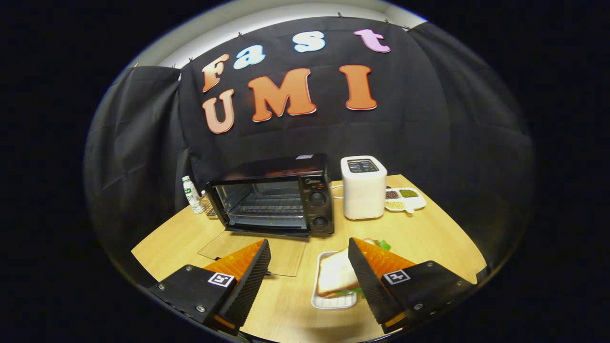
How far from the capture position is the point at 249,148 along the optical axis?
804 mm

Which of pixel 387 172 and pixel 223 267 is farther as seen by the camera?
pixel 387 172

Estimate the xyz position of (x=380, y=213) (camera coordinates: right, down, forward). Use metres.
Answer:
(0.196, 0.114, 0.391)

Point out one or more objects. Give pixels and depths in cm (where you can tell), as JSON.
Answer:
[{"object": "black toaster oven", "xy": [277, 195], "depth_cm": 52.3}, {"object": "small bottle", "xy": [192, 195], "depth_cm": 50.4}, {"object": "small white tray", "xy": [331, 301]}, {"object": "white pop-up toaster", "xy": [363, 186], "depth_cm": 36.9}, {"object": "wooden table", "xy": [428, 238], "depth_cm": 26.9}, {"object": "white divided dish", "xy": [405, 199], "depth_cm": 43.0}]

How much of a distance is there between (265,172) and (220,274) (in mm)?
313

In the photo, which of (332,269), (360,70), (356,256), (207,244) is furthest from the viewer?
(360,70)

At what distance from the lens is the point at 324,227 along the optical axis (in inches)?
13.54

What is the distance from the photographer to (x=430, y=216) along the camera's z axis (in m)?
0.337

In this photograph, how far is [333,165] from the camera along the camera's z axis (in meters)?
0.765

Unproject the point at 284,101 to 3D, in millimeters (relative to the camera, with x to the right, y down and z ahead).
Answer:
(-123, -433, 677)

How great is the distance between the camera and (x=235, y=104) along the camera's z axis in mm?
715

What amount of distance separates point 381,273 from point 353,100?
29.64 inches

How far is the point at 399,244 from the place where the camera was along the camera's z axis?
0.929ft

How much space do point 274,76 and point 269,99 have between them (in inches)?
5.94

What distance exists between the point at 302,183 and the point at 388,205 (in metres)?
0.293

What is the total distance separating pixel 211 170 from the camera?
2.969 feet

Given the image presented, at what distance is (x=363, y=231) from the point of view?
356 mm

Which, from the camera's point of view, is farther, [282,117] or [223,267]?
[282,117]
